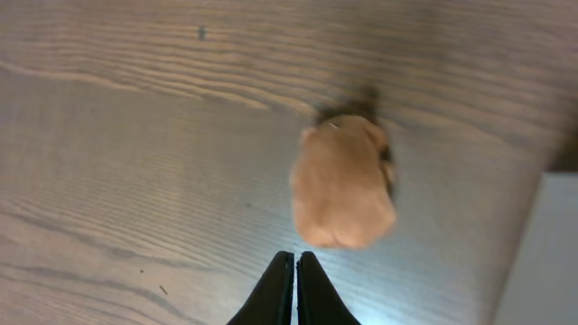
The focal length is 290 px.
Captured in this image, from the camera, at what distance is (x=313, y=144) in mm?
232

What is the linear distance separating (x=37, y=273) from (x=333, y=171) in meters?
0.422

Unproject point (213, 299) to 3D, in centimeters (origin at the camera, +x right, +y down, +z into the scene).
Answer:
(-8.6, 15.1, 32.3)

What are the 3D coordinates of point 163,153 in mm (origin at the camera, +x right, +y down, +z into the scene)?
(-147, -12, 337)

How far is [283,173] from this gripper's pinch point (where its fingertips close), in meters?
0.211

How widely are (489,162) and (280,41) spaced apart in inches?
9.12

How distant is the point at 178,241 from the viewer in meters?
0.333

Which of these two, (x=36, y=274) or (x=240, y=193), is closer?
(x=240, y=193)

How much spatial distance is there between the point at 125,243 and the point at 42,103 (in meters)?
0.217

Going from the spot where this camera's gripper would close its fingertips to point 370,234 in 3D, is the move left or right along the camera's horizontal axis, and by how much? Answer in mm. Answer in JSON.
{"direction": "right", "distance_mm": 63}

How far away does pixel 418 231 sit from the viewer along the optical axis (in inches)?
10.82

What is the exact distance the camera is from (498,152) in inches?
10.23

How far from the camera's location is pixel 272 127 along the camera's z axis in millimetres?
308

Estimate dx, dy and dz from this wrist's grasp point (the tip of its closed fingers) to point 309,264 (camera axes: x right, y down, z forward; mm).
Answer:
(6, -6, -14)

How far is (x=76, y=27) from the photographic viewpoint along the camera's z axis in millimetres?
369

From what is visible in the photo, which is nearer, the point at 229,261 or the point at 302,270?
the point at 302,270

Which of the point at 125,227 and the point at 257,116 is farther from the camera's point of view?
the point at 125,227

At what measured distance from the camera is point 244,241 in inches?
12.38

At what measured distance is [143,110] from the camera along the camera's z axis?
13.57 inches

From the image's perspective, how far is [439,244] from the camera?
0.271 meters

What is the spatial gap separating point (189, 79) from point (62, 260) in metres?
0.284

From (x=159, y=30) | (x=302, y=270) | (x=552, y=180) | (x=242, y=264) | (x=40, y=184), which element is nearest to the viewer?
(x=302, y=270)

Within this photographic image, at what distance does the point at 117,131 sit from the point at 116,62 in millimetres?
84

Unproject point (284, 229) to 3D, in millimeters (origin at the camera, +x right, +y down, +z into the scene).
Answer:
(-7, 69, 305)

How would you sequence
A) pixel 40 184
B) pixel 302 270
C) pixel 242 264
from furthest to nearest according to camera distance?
pixel 40 184 → pixel 242 264 → pixel 302 270

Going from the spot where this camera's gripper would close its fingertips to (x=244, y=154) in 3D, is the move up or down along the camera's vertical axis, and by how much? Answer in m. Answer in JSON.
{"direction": "up", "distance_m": 0.042}

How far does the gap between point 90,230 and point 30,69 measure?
230 mm
